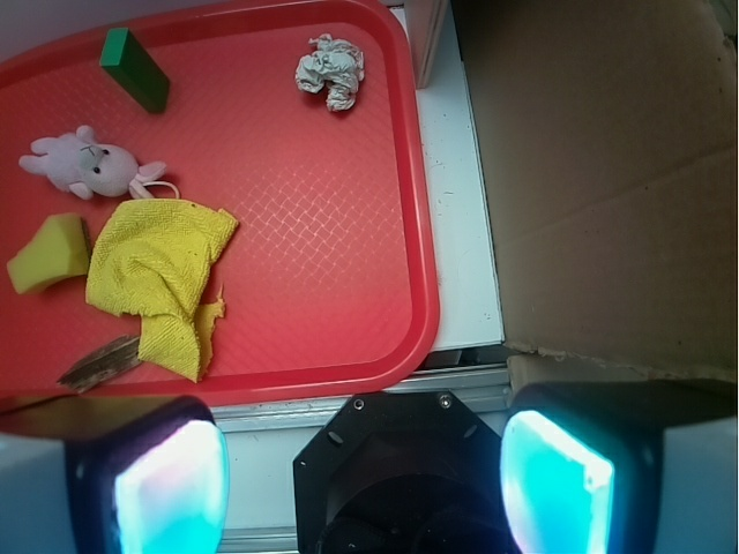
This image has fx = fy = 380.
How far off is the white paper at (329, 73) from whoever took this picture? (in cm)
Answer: 28.9 cm.
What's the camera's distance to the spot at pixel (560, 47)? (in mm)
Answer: 173 mm.
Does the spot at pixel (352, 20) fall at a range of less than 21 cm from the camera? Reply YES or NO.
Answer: NO.
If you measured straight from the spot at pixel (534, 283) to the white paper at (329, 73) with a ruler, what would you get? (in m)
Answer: 0.216 m.
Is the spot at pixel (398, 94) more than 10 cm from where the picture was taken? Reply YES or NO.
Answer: YES.
